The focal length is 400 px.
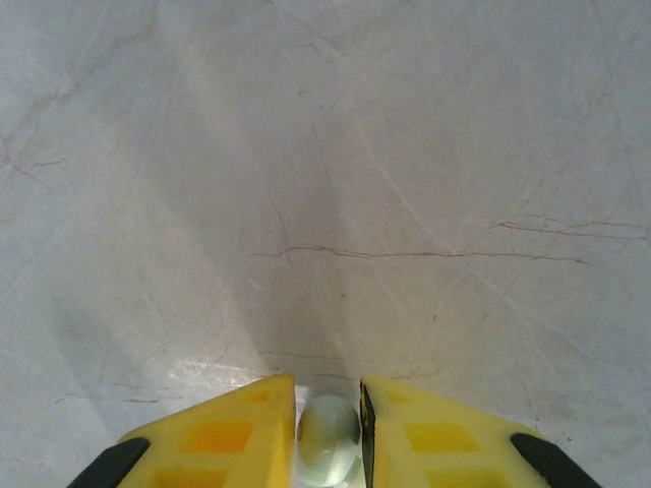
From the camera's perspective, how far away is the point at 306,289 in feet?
0.311

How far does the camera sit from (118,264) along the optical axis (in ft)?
0.330

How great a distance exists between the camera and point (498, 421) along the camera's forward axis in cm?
6.7

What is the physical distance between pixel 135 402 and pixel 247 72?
3.58 inches

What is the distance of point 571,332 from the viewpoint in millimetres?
88

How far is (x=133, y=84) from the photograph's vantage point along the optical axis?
90 mm

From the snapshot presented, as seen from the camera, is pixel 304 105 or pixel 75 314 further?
pixel 75 314

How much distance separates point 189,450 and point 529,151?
84mm

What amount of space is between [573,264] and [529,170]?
0.075 ft

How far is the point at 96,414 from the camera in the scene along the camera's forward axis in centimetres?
11.2

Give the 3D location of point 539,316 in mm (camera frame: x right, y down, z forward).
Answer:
(49, 16, 88)

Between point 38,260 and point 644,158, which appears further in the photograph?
point 38,260

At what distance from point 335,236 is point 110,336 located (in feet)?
0.218

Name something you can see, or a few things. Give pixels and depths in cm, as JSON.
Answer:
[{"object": "mid tabletop", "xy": [326, 153], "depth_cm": 8.7}]

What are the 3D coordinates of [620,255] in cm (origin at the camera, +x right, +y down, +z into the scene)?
(6.3, 0.2, 8.3)

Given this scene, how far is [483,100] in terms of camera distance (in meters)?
0.080

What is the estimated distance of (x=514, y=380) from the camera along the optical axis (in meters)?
0.092

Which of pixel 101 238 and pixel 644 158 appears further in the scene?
pixel 101 238
